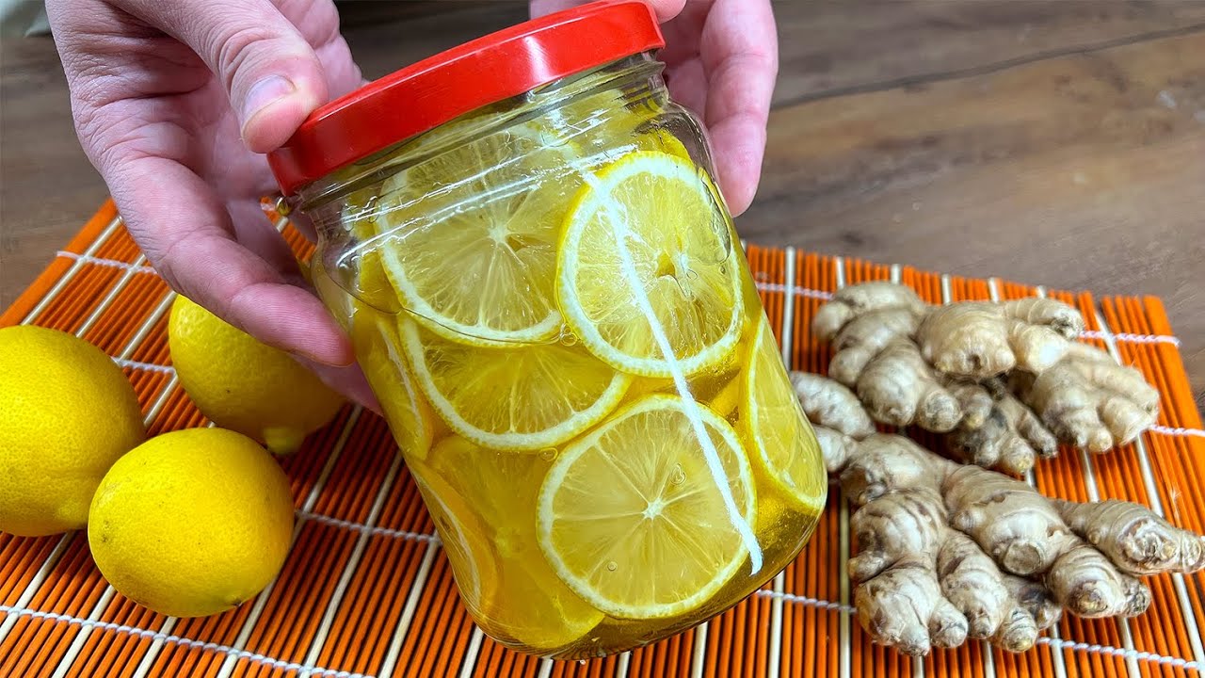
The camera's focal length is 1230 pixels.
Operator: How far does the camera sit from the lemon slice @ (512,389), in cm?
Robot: 32.6
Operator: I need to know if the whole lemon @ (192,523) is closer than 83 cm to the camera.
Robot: yes
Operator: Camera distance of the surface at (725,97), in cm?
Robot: 44.1
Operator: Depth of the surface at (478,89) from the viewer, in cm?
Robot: 30.8
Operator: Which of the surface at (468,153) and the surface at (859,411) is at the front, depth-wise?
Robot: surface at (468,153)
